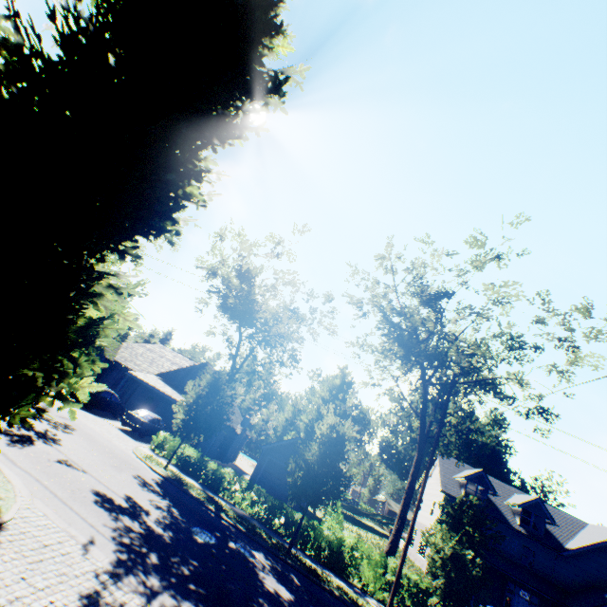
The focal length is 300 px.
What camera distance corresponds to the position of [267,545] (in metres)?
14.4

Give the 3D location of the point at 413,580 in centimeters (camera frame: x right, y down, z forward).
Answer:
(567, 1423, 1557)

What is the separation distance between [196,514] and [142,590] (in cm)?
725

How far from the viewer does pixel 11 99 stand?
5.11 m

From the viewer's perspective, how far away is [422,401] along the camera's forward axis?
22.8 m

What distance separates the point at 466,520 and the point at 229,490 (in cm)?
1303

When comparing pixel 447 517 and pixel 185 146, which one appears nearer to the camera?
pixel 185 146

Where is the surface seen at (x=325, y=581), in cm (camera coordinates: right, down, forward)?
(102, 1270, 1385)

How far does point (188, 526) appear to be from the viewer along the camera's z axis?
462 inches

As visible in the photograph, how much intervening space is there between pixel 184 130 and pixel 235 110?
57.7 inches

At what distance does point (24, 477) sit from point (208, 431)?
965 centimetres

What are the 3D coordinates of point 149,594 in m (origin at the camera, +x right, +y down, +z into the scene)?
(-3.53, 6.67, 6.96)

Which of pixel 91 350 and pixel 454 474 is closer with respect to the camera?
pixel 91 350

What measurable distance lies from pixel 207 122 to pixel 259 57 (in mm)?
2313

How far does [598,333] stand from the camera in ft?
52.7

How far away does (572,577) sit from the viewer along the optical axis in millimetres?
26156

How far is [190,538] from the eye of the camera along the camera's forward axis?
35.7 ft

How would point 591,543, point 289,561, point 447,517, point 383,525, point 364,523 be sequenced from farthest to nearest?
point 383,525
point 364,523
point 591,543
point 447,517
point 289,561

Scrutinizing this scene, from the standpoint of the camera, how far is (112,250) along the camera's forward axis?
6.17m

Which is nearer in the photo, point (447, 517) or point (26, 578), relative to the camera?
point (26, 578)

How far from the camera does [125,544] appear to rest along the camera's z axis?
8.30 metres

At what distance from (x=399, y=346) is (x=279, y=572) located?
15.1 m

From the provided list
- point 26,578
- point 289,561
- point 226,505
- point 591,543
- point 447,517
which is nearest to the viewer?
point 26,578
